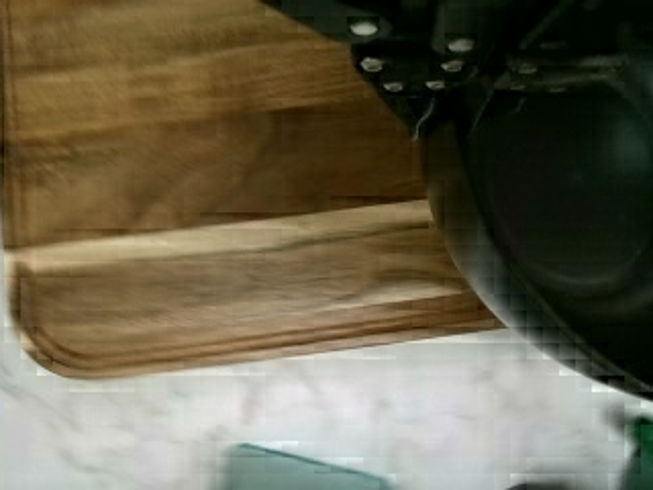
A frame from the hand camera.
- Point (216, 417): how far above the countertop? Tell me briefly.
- It's 0.0 centimeters up.
